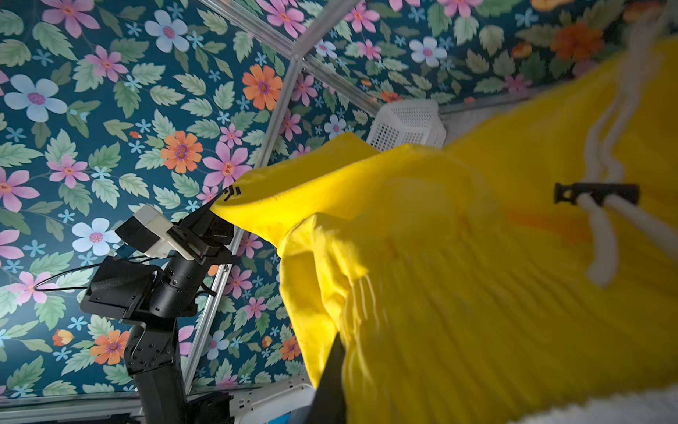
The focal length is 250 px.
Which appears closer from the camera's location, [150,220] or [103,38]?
[150,220]

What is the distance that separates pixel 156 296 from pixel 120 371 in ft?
1.778

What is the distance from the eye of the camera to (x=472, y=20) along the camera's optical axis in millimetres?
423

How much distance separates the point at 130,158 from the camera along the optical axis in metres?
0.656

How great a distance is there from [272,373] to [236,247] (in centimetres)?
48.1

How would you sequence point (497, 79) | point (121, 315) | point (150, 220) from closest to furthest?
1. point (150, 220)
2. point (121, 315)
3. point (497, 79)

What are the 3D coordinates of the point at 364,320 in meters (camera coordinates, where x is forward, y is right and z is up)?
(0.087, 0.009, -0.035)

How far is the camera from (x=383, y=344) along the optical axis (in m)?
0.079

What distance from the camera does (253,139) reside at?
0.770 metres

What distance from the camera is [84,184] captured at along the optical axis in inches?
24.81

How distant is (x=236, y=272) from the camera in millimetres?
824

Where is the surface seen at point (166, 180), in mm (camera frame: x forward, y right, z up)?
(696, -459, 82)

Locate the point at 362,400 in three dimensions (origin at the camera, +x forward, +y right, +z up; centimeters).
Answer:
(6.4, 0.6, -4.5)

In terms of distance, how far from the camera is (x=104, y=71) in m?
0.606

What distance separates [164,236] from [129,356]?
188 millimetres

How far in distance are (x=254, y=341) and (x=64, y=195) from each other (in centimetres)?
62.9

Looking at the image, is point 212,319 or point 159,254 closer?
point 159,254

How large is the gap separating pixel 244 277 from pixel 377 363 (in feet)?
2.758

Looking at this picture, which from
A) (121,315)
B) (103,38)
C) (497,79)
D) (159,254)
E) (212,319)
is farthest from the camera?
(212,319)

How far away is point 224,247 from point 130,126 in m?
0.470

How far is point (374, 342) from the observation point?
3.15 inches

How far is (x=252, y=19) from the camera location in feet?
2.227

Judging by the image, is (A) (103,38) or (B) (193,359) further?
(B) (193,359)
